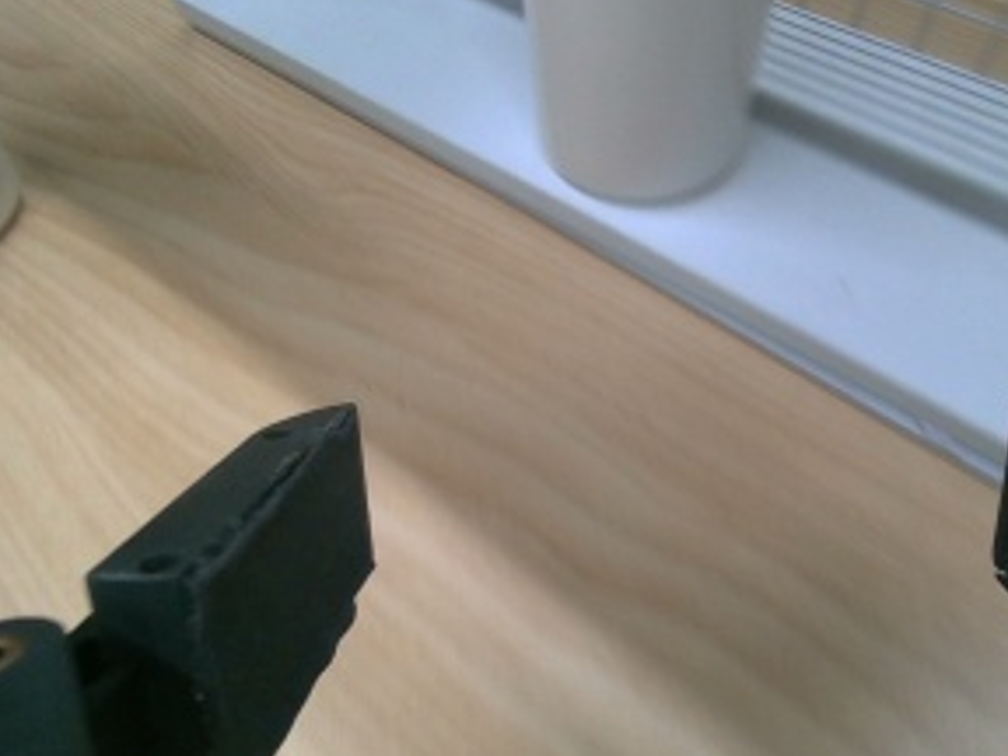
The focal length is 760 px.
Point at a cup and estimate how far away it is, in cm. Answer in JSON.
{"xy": [649, 26], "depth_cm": 20.3}
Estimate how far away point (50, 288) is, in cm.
22.4
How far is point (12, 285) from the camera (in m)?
0.225
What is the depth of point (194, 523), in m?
0.065
